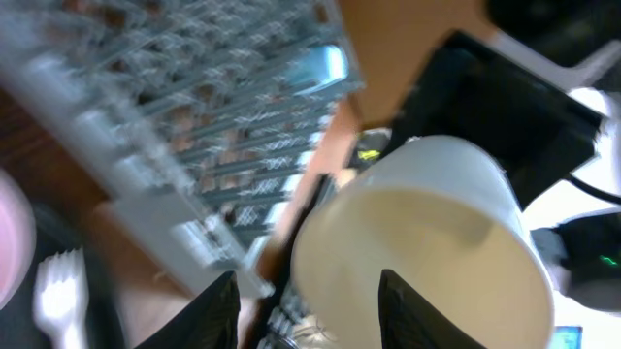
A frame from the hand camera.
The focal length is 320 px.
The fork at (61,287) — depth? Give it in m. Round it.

~0.24m

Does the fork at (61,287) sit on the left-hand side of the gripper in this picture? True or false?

true

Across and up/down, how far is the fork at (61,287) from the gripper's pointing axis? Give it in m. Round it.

0.19m to the left; 0.11m down

